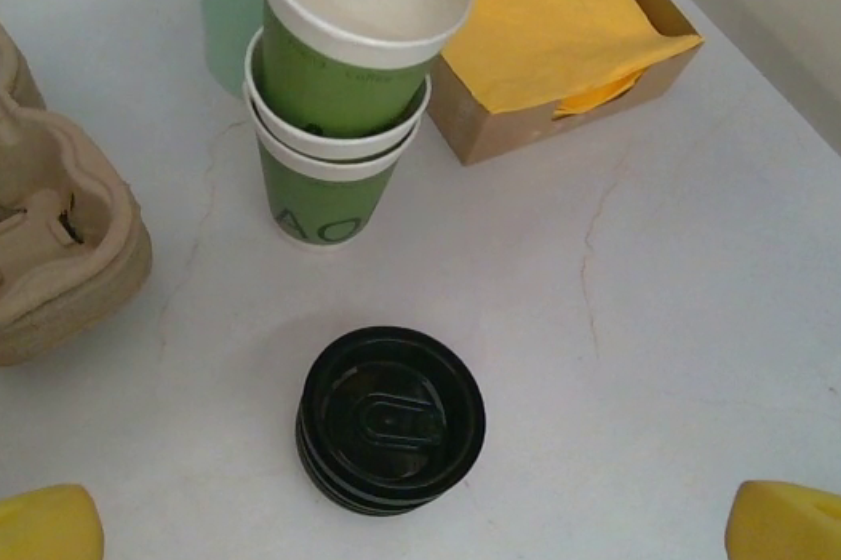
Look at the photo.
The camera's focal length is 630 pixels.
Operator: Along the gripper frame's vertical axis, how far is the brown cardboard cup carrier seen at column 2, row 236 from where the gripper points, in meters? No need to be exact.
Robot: Down 0.04 metres
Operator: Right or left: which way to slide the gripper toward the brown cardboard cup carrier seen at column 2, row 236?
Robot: Left
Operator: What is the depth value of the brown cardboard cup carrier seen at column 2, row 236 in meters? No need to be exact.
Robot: 0.32 metres
